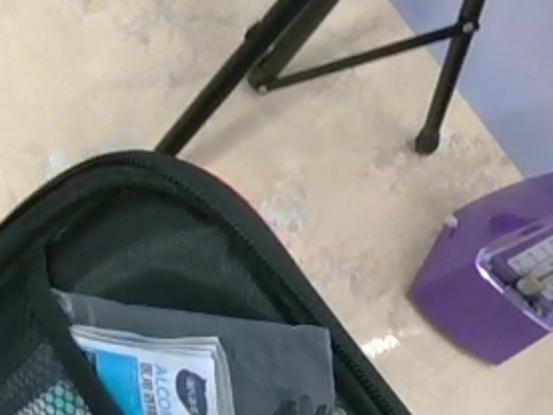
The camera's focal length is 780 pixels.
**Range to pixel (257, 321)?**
Estimated at 8.3 inches.

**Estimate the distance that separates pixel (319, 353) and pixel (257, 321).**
0.8 inches or so.

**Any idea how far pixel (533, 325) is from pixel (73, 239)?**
About 15.0 inches.

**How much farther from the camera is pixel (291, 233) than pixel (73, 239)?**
It's 12.4 inches farther away.

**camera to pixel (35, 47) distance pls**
20.6 inches, roughly.

